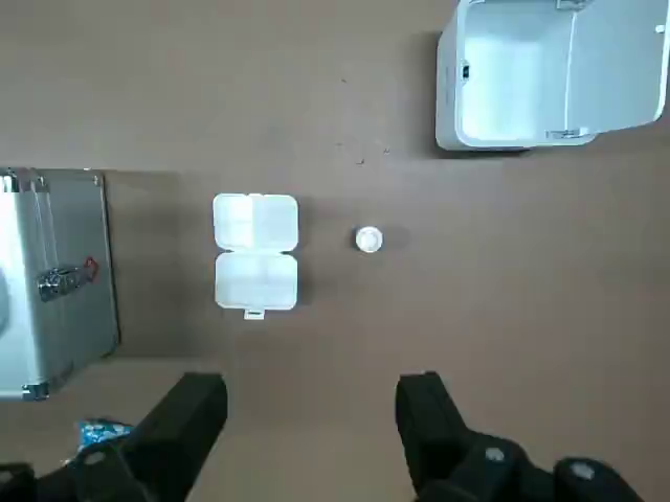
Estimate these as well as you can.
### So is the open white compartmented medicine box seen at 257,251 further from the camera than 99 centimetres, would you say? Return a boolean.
false

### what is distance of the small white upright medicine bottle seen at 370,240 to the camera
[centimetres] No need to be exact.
roughly 51 centimetres

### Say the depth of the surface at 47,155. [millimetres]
roughly 535 millimetres

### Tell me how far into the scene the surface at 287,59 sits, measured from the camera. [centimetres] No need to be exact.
roughly 51 centimetres

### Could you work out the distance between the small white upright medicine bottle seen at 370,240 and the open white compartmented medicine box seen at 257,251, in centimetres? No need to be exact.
roughly 15 centimetres

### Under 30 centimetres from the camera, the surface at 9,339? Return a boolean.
false

